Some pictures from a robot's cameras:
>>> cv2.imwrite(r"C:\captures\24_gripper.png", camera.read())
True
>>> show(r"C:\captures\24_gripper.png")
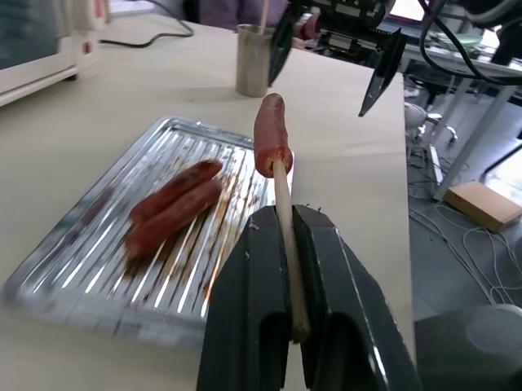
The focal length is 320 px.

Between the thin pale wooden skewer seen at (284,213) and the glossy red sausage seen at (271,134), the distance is 5.2 cm.
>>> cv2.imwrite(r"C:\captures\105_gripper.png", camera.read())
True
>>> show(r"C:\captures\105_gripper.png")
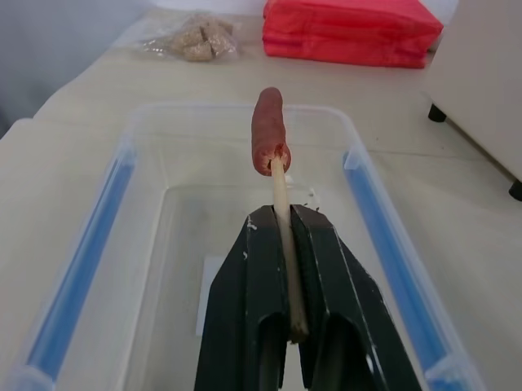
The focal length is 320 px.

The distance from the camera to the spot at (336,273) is 6.4 cm.
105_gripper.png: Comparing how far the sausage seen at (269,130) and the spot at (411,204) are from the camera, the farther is the spot at (411,204).
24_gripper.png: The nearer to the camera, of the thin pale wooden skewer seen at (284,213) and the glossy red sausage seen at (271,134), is the thin pale wooden skewer.
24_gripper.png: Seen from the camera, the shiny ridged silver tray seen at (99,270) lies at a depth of 17.8 cm.
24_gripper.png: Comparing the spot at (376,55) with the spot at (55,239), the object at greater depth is the spot at (376,55).
